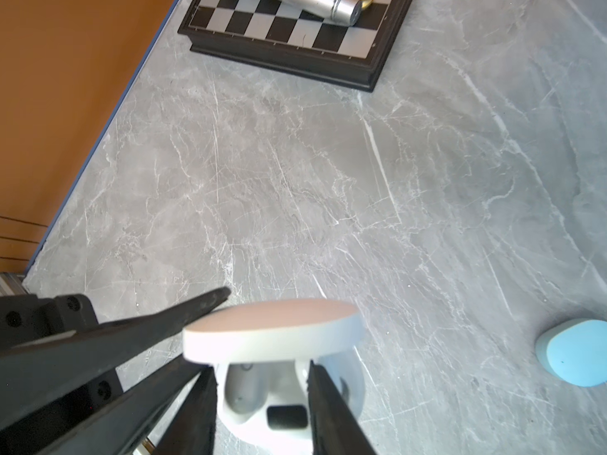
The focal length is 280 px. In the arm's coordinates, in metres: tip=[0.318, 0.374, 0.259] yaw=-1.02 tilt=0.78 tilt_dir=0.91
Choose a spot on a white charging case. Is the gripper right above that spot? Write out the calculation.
White charging case: at (288, 404)
Where the gripper would land: (272, 376)
Error right in the picture ≈ 0.005 m
Error up in the picture ≈ -0.010 m
Picture right, in the arm's axes = (cos(yaw), sin(yaw)) = (cos(-1.02), sin(-1.02)) = (0.523, -0.852)
Picture up, in the arm's axes = (-sin(yaw), cos(yaw)) = (0.852, 0.523)
Move = error right × picture right + error up × picture up = 0.005 × (0.523, -0.852) + (-0.010) × (0.852, 0.523) = (-0.006, -0.009) m
New position = tip + move = (0.318, 0.374) + (-0.006, -0.009) = (0.312, 0.365) m
Distance to move = √((-0.006)² + (-0.009)²) = 0.011 m
Lined up (within 0.02 m)? 0.011 < 0.02, so yes
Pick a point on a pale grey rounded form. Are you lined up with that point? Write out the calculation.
Pale grey rounded form: at (240, 389)
Where the gripper would land: (272, 376)
Error right in the picture ≈ -0.011 m
Error up in the picture ≈ -0.005 m
Picture right, in the arm's axes = (cos(yaw), sin(yaw)) = (cos(-1.02), sin(-1.02)) = (0.523, -0.852)
Picture up, in the arm's axes = (-sin(yaw), cos(yaw)) = (0.852, 0.523)
Move = error right × picture right + error up × picture up = -0.011 × (0.523, -0.852) + (-0.005) × (0.852, 0.523) = (-0.010, 0.007) m
New position = tip + move = (0.318, 0.374) + (-0.010, 0.007) = (0.308, 0.381) m
Distance to move = √((-0.010)² + 0.007²) = 0.012 m
Lined up (within 0.02 m)? 0.012 < 0.02, so yes
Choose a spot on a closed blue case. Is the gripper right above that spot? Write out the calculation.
Closed blue case: at (585, 352)
Where the gripper would land: (272, 376)
Error right in the picture ≈ 0.203 m
Error up in the picture ≈ -0.012 m (measured parallel to the ground, though from here the point appears above the landing spot)
Picture right, in the arm's axes = (cos(yaw), sin(yaw)) = (cos(-1.02), sin(-1.02)) = (0.523, -0.852)
Picture up, in the arm's axes = (-sin(yaw), cos(yaw)) = (0.852, 0.523)
Move = error right × picture right + error up × picture up = 0.203 × (0.523, -0.852) + (-0.012) × (0.852, 0.523) = (0.096, -0.179) m
New position = tip + move = (0.318, 0.374) + (0.096, -0.179) = (0.414, 0.195) m
Distance to move = √(0.096² + (-0.179)²) = 0.203 m
Lined up (within 0.02 m)? 0.203 ≥ 0.02, so no
